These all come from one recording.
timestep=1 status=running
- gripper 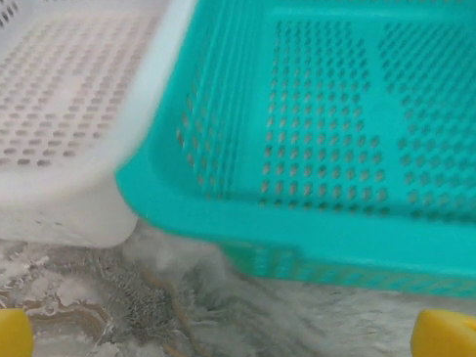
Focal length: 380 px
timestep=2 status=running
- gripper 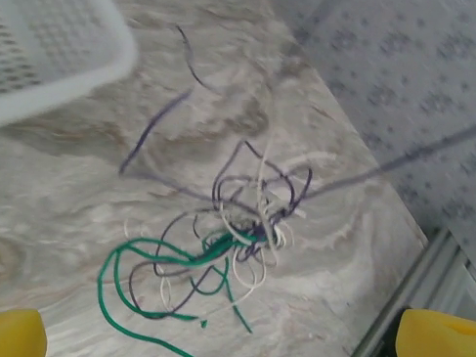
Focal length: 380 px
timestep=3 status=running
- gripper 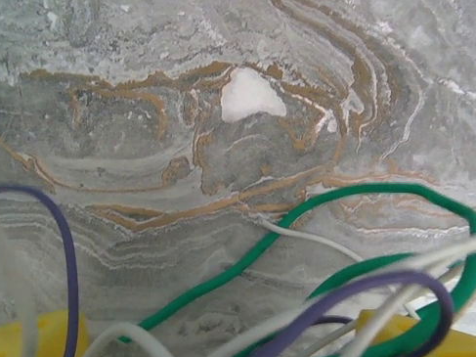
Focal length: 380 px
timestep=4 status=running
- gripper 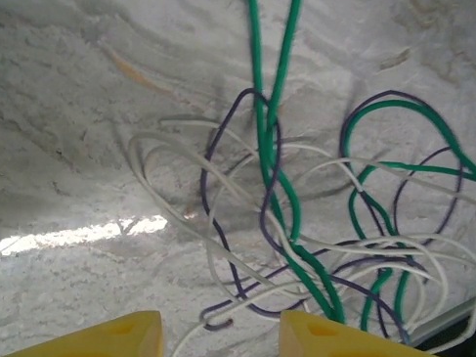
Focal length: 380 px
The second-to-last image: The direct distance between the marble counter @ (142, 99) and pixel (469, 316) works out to 13.0 cm.
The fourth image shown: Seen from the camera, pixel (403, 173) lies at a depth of 22.8 cm.
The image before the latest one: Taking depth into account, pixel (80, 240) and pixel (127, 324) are 2.7 cm apart.
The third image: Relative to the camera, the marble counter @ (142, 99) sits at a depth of 11.6 cm.
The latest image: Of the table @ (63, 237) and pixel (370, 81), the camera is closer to the table @ (63, 237).
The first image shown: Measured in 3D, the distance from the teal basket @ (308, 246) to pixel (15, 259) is 19.0 cm.
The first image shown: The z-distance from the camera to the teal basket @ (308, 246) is 10.5 cm.
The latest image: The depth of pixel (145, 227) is 13.8 cm.
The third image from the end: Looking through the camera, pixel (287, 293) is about 43.6 cm away.
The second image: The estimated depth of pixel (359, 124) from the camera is 71.6 cm.
